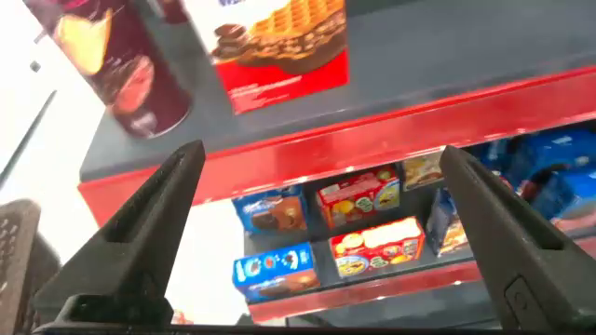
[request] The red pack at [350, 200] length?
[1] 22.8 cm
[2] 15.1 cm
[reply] 2
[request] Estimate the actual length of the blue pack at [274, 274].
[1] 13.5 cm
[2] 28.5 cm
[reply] 1
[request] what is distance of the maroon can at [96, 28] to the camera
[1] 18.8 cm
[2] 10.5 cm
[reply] 1
